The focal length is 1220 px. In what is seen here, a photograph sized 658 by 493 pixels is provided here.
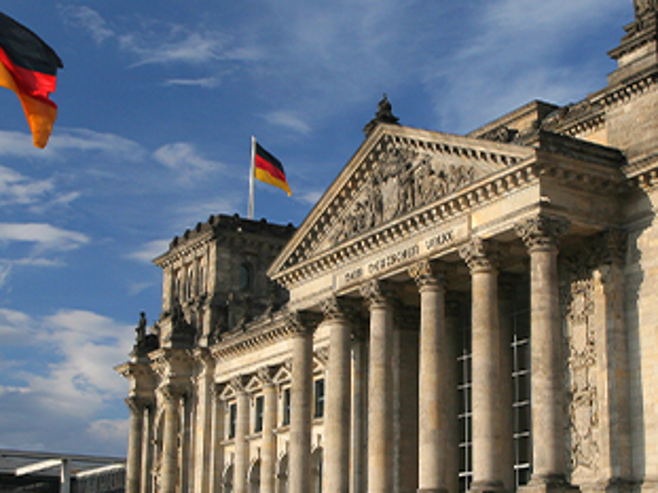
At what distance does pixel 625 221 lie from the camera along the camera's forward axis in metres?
42.7

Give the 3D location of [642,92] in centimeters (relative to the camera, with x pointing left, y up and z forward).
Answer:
(-1106, 548, 4267)

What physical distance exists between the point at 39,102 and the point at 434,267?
2281 centimetres

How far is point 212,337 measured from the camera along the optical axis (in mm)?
74709

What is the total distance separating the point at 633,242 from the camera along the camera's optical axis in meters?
42.3

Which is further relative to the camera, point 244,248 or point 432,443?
point 244,248

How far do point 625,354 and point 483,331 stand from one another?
504 centimetres

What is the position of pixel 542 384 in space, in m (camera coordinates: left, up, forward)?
(-7.17, -4.62, 40.44)

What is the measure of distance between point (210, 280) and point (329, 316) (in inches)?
997

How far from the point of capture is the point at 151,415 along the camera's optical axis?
79061mm

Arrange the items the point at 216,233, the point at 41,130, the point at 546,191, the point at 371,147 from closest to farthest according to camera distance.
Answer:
1. the point at 41,130
2. the point at 546,191
3. the point at 371,147
4. the point at 216,233

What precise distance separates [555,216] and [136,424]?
1735 inches

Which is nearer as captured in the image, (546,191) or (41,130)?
(41,130)

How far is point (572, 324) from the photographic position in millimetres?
43637

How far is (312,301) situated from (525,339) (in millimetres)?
10541

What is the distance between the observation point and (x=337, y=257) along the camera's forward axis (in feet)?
171

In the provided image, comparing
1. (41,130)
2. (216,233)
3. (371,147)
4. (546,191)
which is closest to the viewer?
(41,130)

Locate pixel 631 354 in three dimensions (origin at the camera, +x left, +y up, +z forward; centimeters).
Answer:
(-1046, -373, 4148)

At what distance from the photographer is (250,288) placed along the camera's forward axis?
7741 centimetres

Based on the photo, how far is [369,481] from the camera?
48282 millimetres

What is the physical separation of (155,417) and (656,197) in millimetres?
45091

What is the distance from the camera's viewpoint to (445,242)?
45.5 meters

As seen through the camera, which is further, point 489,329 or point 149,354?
point 149,354
